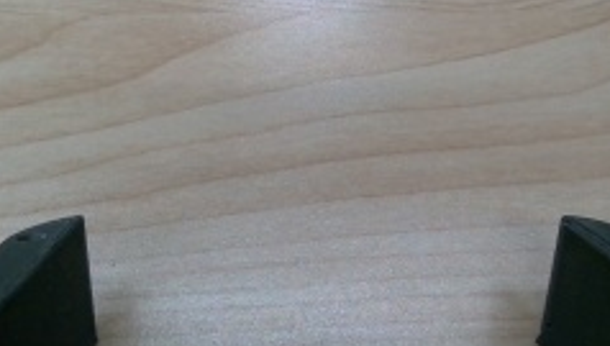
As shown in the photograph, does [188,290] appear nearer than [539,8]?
Yes

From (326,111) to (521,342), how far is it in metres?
0.063

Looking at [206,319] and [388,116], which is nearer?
[206,319]

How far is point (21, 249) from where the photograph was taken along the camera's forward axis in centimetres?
7.3

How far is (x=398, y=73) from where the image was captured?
136 millimetres

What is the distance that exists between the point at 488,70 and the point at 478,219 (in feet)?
0.133

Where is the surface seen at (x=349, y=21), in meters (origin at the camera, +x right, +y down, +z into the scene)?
(0.011, -0.038, 0.144)

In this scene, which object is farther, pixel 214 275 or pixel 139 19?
pixel 139 19

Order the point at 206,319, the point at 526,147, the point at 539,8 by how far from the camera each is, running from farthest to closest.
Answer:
the point at 539,8 > the point at 526,147 > the point at 206,319

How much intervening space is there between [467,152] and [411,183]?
0.015m

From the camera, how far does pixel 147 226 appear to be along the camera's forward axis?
0.111 m

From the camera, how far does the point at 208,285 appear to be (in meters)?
0.105

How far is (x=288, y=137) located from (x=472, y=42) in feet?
0.177

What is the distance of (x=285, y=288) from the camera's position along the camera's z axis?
0.106m

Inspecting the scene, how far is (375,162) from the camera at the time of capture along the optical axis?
122 mm

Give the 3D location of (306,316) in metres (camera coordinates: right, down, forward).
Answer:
(0.000, 0.027, 0.103)

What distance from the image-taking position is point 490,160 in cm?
12.4

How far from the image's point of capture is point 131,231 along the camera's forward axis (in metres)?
0.110

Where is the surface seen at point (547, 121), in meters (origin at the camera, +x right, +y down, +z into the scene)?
(0.055, -0.011, 0.130)

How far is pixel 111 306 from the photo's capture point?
102 millimetres

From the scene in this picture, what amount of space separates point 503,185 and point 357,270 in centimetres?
3.8

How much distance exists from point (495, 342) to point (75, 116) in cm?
10.0

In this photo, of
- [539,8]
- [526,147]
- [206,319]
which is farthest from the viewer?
[539,8]
